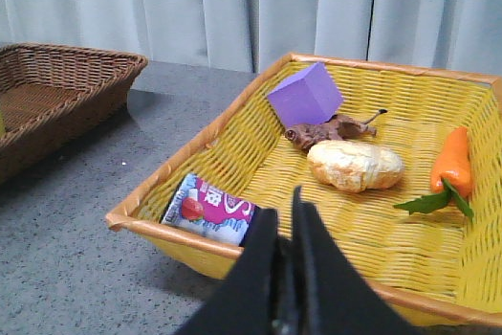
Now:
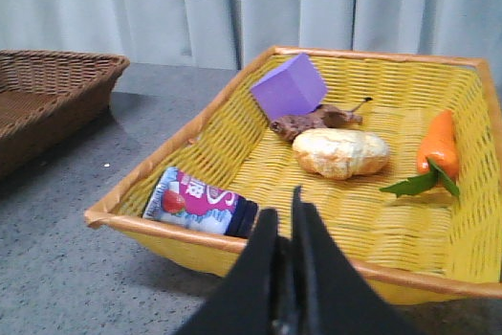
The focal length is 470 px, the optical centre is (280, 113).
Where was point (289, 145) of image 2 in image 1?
[303, 154]
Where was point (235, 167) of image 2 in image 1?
[249, 174]
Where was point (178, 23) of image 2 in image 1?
[196, 23]
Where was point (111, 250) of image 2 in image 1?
[127, 250]
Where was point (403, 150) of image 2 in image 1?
[416, 166]
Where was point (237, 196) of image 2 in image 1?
[253, 206]
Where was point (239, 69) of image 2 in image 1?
[254, 72]
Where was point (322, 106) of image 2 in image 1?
[337, 116]
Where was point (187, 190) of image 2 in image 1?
[206, 198]
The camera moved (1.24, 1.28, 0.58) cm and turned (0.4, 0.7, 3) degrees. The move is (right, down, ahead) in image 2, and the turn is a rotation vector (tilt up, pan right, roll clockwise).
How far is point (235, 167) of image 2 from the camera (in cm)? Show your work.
In image 1: (249, 174)
Lens distortion: small
Without the rotation = (249, 174) rotated by (-0.4, -0.7, -3) degrees = (247, 179)
Disparity in x = 247 - 235 = 12 px
Pixels from centre = 247 - 280 = -33 px
Depth = (focal length × move right - pixels from centre × move ahead) / disparity = (470 × 1.24 - (-33) × 0.58) / 12 = (582.8 - (-19.14)) / 12 = 601.94 / 12 = 50.2 cm
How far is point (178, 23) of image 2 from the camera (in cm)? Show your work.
In image 1: (196, 23)
Lens distortion: small
Without the rotation = (196, 23) rotated by (-0.4, -0.7, -3) degrees = (186, 31)
Disparity in x = 186 - 178 = 8 px, too small to triangulate
Depth by eye ≈ 81.7 cm
